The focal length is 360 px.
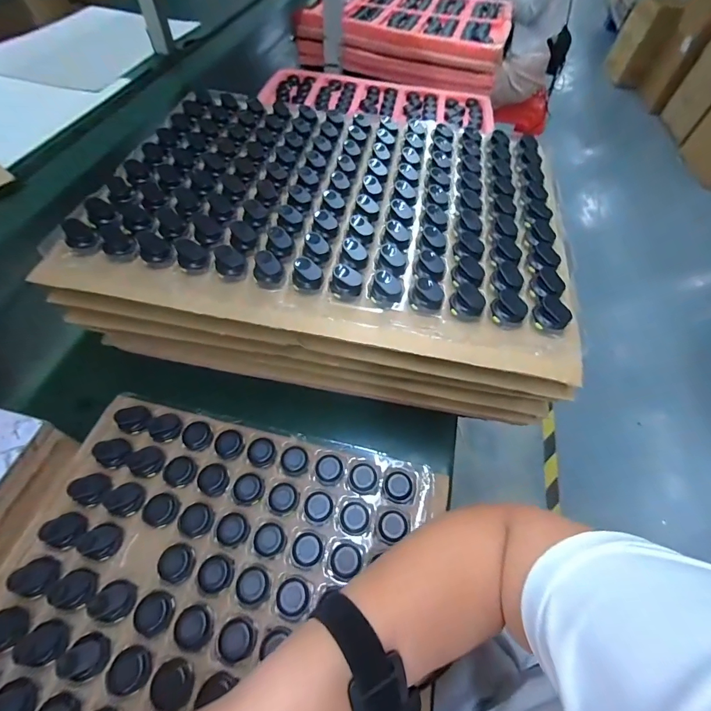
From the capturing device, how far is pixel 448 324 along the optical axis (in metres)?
0.321

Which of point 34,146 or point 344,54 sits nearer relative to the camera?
point 34,146

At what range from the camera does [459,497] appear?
109.4 cm

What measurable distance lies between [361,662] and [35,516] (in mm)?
334

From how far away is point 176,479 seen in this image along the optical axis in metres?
0.357

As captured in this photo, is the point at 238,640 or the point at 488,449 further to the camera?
the point at 488,449

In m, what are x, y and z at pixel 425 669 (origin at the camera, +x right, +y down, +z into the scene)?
(0.041, 0.184, 0.210)

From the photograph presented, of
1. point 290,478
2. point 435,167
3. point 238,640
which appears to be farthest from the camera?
point 435,167

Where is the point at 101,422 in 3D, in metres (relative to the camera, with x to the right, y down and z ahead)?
(-0.269, 0.071, 0.381)

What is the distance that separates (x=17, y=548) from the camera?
0.326 m

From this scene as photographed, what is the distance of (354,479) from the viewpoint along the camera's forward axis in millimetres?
361

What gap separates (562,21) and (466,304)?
61.51 inches

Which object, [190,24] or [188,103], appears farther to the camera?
[190,24]

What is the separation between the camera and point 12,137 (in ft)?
2.222

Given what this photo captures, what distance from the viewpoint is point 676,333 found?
1697 mm

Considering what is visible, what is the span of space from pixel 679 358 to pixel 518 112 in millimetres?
1337

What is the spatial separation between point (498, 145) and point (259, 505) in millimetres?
523

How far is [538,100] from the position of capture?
4.841ft

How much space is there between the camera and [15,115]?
2.330 feet

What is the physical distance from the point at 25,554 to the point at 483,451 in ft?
3.498

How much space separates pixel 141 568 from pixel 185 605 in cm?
5.2

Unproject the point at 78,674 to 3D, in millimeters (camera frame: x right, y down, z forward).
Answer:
(-212, 244, 274)

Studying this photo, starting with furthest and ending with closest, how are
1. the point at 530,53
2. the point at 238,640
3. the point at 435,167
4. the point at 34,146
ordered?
1. the point at 530,53
2. the point at 34,146
3. the point at 435,167
4. the point at 238,640
